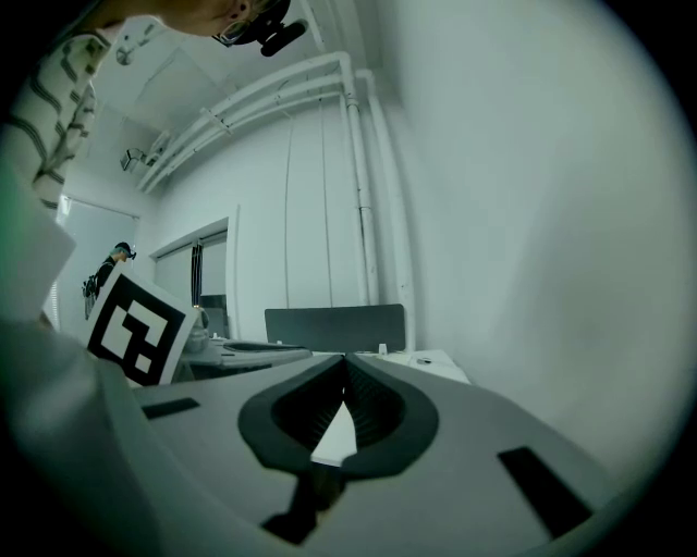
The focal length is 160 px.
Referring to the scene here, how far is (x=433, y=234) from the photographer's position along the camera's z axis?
34.05 inches

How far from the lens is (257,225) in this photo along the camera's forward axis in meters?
1.122

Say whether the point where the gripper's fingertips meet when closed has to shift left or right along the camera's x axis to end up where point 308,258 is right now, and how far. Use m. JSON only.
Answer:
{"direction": "left", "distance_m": 0.217}

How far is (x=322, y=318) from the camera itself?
84.3 centimetres

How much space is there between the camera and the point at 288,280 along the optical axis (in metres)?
1.039

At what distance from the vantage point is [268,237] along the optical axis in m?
1.093

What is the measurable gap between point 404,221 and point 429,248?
0.216m

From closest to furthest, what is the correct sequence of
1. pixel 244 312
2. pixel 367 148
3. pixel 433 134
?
pixel 433 134 < pixel 367 148 < pixel 244 312

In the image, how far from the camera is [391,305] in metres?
0.763

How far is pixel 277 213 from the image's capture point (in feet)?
3.582

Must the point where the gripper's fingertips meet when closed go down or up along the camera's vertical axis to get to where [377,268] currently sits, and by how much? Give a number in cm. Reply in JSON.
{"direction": "up", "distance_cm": 9.0}

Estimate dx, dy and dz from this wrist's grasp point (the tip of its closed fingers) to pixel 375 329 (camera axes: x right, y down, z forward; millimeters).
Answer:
(157, 213, 671)

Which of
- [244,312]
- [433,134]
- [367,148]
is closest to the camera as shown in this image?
[433,134]

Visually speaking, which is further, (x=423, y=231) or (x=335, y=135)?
(x=335, y=135)

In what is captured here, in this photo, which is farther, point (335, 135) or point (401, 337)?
point (335, 135)

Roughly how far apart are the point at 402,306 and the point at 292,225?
0.846m

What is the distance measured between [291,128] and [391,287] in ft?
5.197

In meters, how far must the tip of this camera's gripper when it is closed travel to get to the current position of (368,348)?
0.759

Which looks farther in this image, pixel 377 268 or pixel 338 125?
pixel 338 125

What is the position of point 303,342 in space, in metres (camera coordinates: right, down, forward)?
(-0.229, 0.376, 0.867)

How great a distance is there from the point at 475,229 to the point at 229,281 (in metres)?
1.529

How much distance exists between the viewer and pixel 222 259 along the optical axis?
4.548 ft

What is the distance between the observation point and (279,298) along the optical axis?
1046 millimetres

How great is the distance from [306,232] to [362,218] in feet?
1.221

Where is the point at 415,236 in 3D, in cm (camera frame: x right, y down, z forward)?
(41.1, -22.2, 89.7)

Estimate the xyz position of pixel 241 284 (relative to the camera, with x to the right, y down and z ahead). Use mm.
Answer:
(-773, 72, 1118)

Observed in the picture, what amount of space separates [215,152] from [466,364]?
293.6 cm
